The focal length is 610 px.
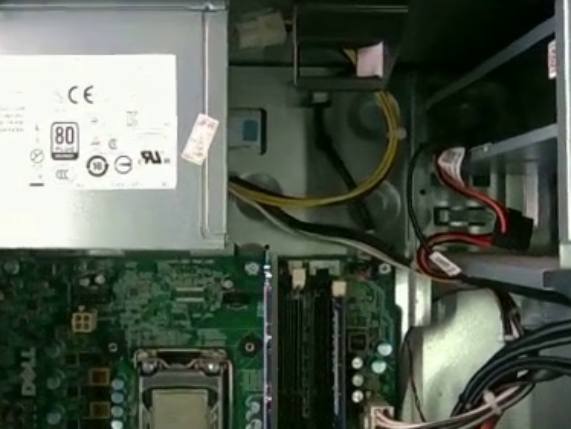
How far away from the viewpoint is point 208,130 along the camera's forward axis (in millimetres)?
190

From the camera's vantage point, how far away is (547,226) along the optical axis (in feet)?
1.155

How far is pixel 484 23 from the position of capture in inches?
9.21

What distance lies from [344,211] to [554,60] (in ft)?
0.520

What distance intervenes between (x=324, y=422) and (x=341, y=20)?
0.214 m

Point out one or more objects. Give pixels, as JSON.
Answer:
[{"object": "ram", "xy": [270, 353]}]

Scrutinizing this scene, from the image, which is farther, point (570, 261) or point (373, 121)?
point (373, 121)

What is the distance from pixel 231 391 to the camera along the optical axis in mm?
325

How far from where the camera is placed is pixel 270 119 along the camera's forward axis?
1.134 feet

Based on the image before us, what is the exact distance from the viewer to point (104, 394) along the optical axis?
32.1 cm

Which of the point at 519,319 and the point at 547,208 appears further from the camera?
the point at 547,208

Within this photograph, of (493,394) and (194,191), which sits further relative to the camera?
(493,394)

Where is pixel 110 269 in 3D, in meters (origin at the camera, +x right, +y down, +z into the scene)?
(-0.096, 0.030, 0.325)

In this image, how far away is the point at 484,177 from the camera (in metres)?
0.349

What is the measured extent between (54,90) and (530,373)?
0.781 ft

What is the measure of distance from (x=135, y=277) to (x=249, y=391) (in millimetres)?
89

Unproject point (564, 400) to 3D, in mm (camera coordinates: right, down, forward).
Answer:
(163, 110, 366)

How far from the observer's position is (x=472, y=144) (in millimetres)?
285
